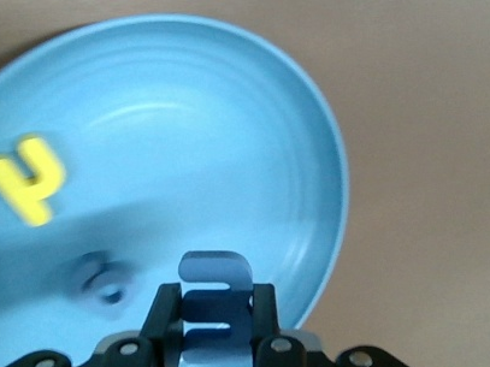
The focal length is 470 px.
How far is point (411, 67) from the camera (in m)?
0.282
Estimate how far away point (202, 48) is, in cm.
20.5
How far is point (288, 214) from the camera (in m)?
0.257
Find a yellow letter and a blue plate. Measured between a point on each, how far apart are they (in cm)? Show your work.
Yellow letter: pixel (23, 191), depth ~ 18.4 cm
Blue plate: pixel (181, 134), depth ~ 22.0 cm
Offset in the image plane ~ 6.2 cm
Depth offset = 22.0 - 18.4 = 3.6 cm
Total distance = sqrt(offset in the image plane**2 + depth offset**2) = sqrt(6.2**2 + 3.6**2) = 7.2 cm
